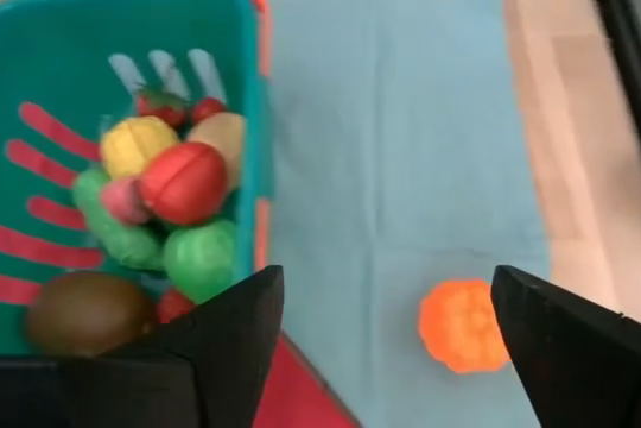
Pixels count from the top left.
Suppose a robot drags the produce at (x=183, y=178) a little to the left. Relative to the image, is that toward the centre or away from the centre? away from the centre
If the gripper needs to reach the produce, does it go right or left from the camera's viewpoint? left
